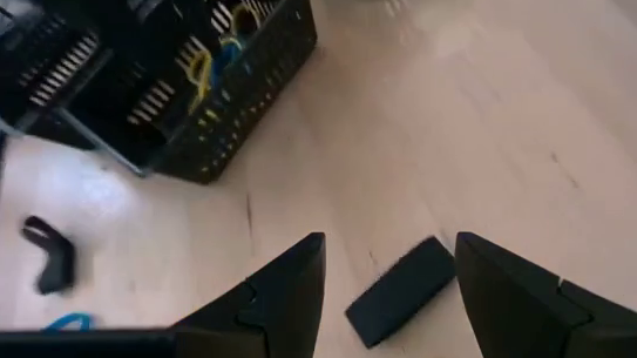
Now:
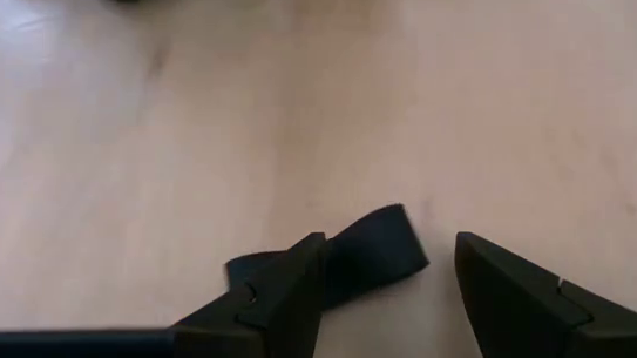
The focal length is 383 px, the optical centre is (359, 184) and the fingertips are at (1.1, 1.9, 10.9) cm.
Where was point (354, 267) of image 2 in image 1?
[402, 287]
